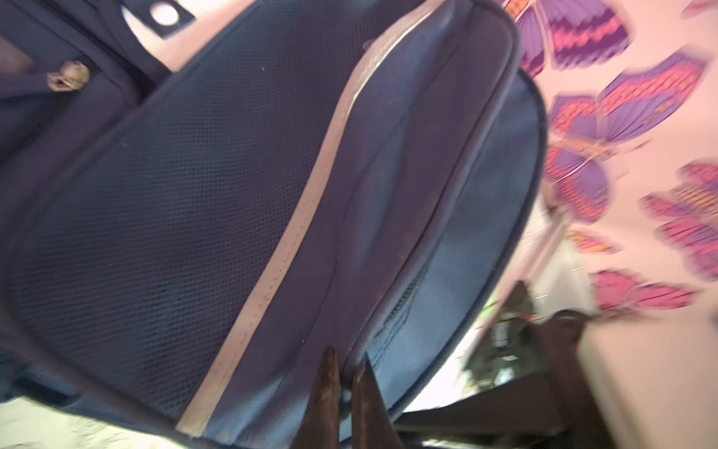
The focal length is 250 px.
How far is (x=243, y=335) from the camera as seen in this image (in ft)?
0.379

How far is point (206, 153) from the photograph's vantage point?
137 mm

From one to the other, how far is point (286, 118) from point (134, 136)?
80 millimetres

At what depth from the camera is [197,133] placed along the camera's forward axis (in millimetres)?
139

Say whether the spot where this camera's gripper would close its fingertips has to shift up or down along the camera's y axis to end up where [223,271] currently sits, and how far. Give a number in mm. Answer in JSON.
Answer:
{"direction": "up", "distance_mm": 27}

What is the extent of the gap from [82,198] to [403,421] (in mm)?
180

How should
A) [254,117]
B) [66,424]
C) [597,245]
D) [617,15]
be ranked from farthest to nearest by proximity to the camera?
[597,245] → [617,15] → [66,424] → [254,117]

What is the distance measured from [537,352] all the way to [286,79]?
7.51 inches

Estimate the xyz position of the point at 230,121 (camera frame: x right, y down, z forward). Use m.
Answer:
(-0.066, -0.052, 0.144)

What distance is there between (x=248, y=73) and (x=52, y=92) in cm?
11.5

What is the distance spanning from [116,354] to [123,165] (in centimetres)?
8.3

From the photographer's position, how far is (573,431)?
9.5cm

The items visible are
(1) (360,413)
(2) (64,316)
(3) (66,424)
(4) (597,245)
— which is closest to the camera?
(1) (360,413)

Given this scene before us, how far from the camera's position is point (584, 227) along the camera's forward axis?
1.782 feet

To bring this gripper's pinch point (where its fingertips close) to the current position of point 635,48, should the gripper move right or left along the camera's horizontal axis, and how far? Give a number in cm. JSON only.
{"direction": "right", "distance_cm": 42.6}

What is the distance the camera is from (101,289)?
0.360 feet

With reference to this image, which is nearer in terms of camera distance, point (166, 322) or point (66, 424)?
point (166, 322)

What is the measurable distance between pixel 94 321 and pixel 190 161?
7.8cm

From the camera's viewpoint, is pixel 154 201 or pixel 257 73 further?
pixel 257 73

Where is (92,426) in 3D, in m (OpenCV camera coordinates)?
(-0.197, 0.152, 0.197)

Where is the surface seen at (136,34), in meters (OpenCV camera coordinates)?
(-0.145, -0.120, 0.175)

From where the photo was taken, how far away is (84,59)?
0.156m

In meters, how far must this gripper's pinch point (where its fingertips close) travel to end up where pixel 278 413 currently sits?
0.038

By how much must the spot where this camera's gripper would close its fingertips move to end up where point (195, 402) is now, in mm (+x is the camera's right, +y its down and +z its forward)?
(-63, 22, 13)

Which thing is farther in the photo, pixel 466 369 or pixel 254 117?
pixel 466 369

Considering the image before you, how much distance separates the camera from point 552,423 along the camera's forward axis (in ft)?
0.323

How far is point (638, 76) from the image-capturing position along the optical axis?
1.243 ft
